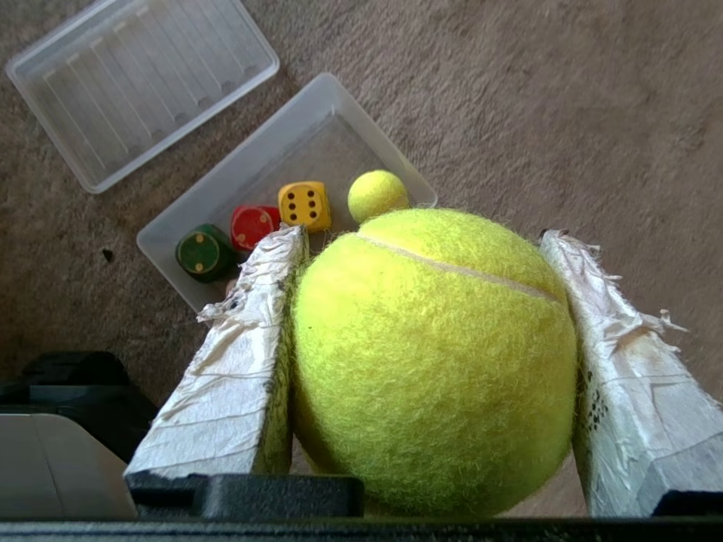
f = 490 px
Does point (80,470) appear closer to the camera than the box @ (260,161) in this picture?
Yep.
